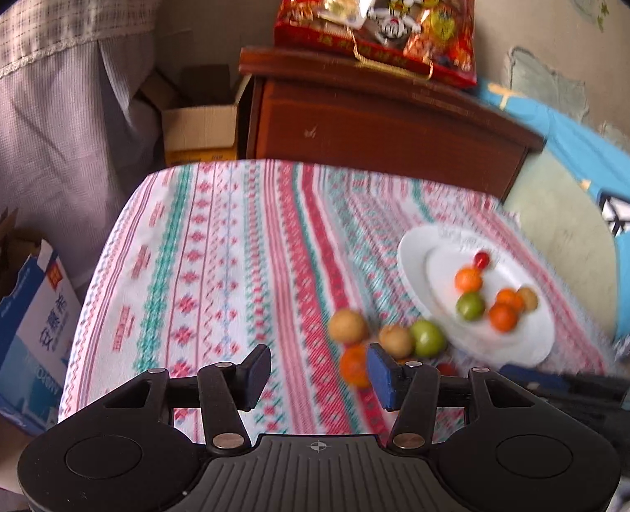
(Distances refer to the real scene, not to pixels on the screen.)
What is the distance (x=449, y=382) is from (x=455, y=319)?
0.191 meters

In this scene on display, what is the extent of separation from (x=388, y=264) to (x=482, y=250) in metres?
0.152

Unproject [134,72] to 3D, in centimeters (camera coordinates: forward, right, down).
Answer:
(34.4, -27.0, -28.1)

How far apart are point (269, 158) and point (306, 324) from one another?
23.7cm

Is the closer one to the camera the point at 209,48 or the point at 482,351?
the point at 482,351

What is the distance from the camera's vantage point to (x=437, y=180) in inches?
17.47

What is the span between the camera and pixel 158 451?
51 millimetres

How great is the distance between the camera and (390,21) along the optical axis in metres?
0.421

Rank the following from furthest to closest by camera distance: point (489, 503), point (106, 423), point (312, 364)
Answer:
point (312, 364), point (106, 423), point (489, 503)

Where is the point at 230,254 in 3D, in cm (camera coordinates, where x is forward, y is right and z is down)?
(27.9, -7.9, -0.2)

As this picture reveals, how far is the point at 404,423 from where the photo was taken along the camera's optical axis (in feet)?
0.210

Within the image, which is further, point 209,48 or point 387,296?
point 209,48

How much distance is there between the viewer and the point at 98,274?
0.745 feet

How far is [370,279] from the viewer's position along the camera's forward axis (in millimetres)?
283

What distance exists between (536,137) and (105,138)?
2.211ft

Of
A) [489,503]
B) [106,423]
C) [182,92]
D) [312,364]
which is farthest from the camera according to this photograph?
[182,92]

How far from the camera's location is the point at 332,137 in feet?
1.230

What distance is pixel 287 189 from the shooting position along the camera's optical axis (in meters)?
0.370

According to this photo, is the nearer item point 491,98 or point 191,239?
point 191,239

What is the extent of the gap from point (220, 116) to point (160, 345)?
1.257 ft

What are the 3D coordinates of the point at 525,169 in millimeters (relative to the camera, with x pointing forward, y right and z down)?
(454, 385, -166)

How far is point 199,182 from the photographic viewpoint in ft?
1.136

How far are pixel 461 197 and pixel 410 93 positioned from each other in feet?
0.657
